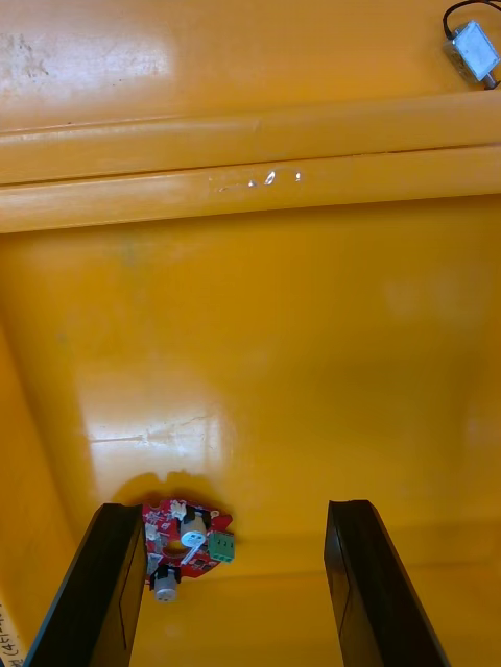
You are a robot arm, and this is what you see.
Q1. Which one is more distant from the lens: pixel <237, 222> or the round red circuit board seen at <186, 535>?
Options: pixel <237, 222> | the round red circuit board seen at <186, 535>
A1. the round red circuit board seen at <186, 535>

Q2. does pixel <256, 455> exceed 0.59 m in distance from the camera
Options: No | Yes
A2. No

